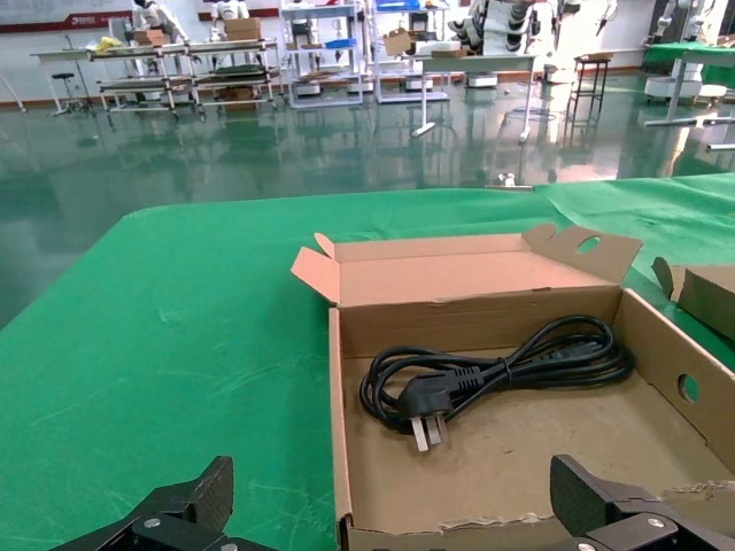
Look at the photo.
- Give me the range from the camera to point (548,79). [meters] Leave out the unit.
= 4.81
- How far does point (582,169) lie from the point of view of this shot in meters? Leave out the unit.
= 2.85
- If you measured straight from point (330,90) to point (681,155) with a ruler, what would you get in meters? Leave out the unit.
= 3.47
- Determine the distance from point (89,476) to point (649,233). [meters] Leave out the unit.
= 0.64
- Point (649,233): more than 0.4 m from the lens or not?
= yes
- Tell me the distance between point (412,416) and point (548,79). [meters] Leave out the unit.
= 5.38
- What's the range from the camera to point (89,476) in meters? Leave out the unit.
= 0.28
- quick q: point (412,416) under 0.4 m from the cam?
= yes
